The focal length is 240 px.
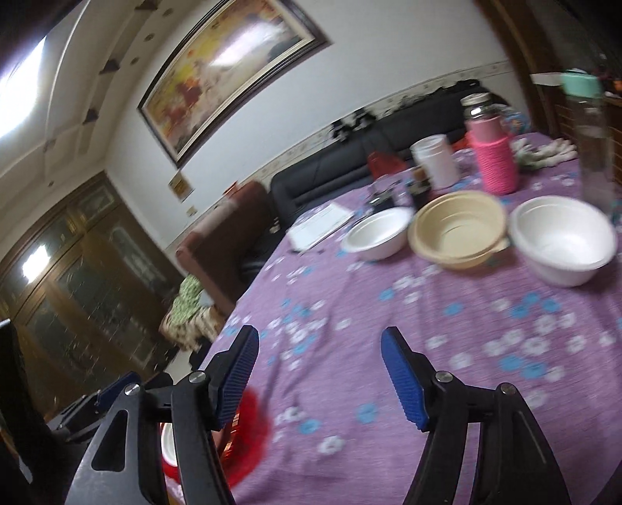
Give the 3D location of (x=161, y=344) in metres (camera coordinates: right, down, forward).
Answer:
(-2.084, 1.026, 2.583)

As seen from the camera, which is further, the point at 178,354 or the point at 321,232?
the point at 178,354

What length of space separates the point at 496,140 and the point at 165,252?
12.281 ft

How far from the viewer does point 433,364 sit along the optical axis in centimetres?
21.5

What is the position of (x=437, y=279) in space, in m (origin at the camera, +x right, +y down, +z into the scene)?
(0.165, 0.016, 0.301)

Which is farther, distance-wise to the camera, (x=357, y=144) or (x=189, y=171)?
(x=189, y=171)

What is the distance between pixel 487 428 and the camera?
0.176 ft

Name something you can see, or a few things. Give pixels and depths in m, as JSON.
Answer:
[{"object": "red plate", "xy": [252, 427], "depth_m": 0.260}]

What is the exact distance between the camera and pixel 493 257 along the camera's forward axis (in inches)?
10.30

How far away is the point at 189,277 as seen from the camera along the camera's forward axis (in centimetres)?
200.2

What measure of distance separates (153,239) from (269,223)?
7.394 feet

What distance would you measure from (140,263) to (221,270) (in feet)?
7.128

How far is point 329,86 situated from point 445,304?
169.7cm

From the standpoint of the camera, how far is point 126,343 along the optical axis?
86.48 inches

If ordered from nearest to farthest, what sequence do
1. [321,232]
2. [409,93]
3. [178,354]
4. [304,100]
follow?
[321,232]
[409,93]
[304,100]
[178,354]

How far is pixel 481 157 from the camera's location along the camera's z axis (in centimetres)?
31.5

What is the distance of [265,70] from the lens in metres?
1.310

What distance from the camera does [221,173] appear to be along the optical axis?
2.023 m
